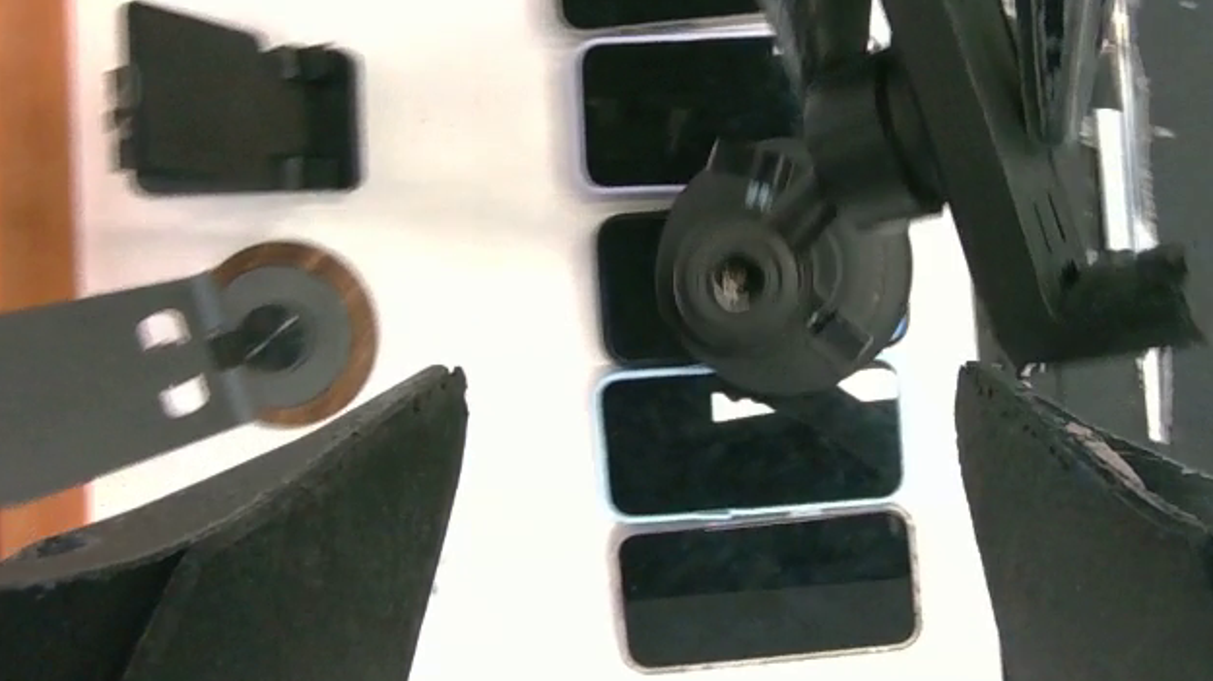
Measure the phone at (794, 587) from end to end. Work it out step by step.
Real size ≈ 14.5 cm
Endpoints: (622, 603), (914, 577)
Apparent size = sqrt((914 - 622)^2 + (603 - 577)^2) = 293 px
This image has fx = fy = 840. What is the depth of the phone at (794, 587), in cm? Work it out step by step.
Distance = focal length * real size / apparent size = 840 * 14.5 / 293 = 41.6 cm
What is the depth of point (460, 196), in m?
0.417
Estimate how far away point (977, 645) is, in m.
0.423
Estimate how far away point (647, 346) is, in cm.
41.0
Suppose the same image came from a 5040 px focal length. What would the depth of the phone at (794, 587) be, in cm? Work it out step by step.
Distance = focal length * real size / apparent size = 5040 * 14.5 / 293 = 249.4 cm
